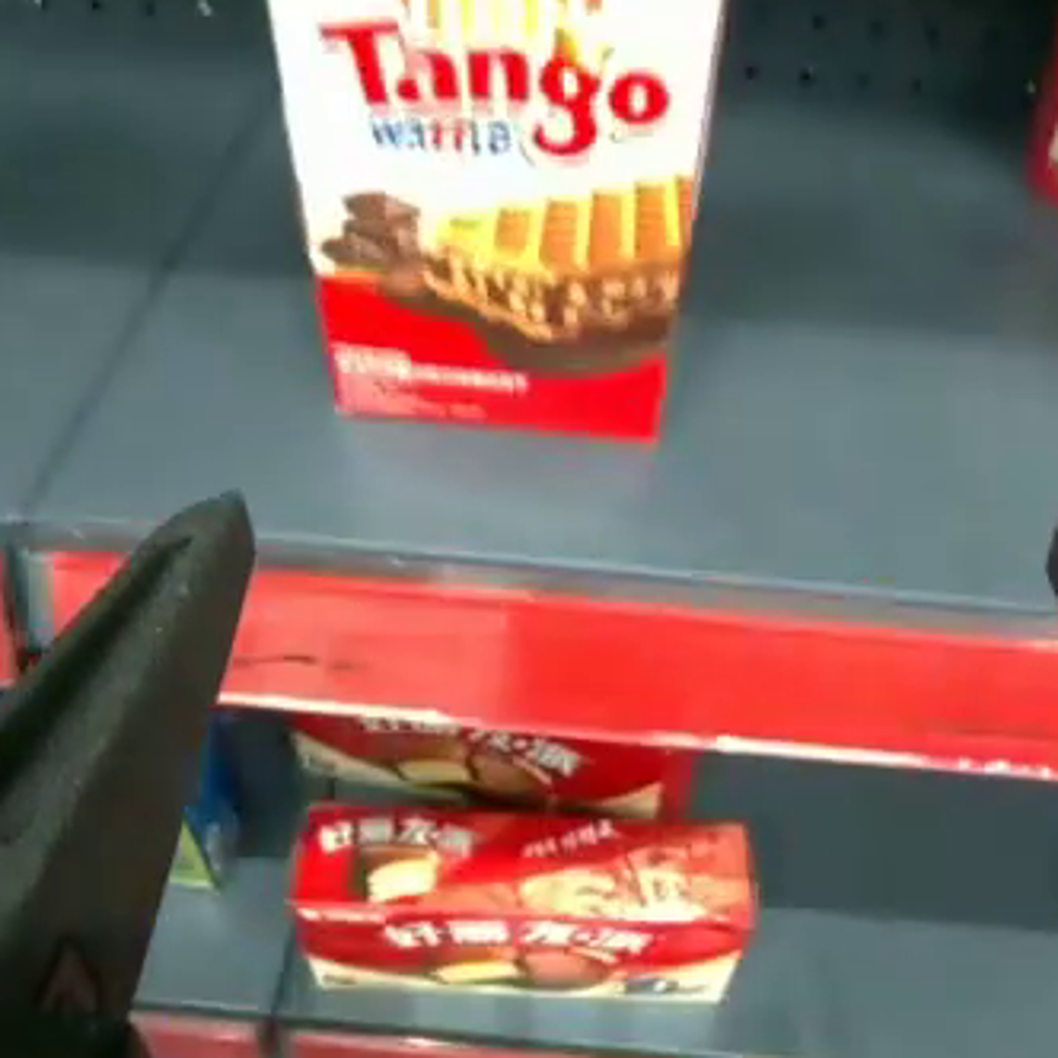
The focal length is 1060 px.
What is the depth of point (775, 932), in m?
0.647
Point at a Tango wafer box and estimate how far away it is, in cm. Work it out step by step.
Position in the image: (495, 106)
Edges: (304, 215), (693, 215)
Apparent size = 693 − 304 = 389 px
Real size ≈ 9.9 cm
Depth = focal length × real size ÷ apparent size = 1060 × 9.9 ÷ 389 = 27.0 cm
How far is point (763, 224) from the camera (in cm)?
41.2
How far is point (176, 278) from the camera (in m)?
0.360
